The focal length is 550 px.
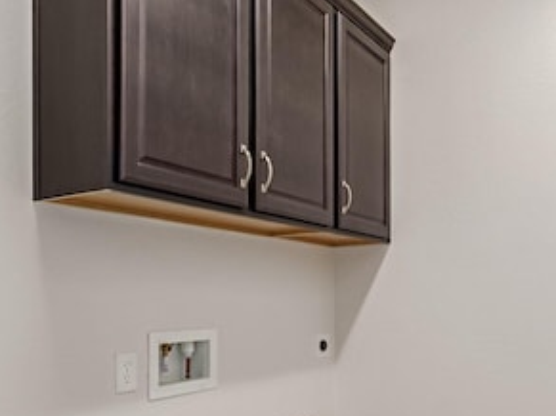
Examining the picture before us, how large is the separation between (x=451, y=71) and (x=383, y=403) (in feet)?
4.86

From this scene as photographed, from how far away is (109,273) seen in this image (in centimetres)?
158

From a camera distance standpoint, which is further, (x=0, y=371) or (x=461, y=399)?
(x=461, y=399)

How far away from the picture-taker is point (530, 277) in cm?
209

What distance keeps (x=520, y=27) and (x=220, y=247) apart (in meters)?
1.47

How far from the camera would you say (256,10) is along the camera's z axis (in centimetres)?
175

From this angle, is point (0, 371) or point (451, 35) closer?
point (0, 371)

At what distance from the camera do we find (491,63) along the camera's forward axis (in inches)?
90.9

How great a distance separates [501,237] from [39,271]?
170 centimetres

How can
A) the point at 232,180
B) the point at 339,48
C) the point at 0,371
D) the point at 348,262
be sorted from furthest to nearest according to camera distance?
the point at 348,262 → the point at 339,48 → the point at 232,180 → the point at 0,371

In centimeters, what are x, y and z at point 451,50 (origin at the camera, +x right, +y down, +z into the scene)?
(74, -65, 242)

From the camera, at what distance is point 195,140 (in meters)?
1.49

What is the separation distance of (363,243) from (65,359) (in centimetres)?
141

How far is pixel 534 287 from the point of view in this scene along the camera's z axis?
2078mm

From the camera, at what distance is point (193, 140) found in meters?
1.48

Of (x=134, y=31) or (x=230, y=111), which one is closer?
(x=134, y=31)

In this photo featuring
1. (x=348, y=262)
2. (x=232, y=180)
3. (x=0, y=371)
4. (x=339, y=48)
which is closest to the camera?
(x=0, y=371)

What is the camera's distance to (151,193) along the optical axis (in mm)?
1370

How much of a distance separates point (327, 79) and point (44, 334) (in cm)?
130

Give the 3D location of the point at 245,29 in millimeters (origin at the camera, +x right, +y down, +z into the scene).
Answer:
(-94, -512, 1700)

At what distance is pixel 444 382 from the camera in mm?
2225

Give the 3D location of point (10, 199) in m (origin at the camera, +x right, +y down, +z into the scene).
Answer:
(-0.66, -0.01, 1.38)

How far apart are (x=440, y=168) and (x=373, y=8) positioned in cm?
86
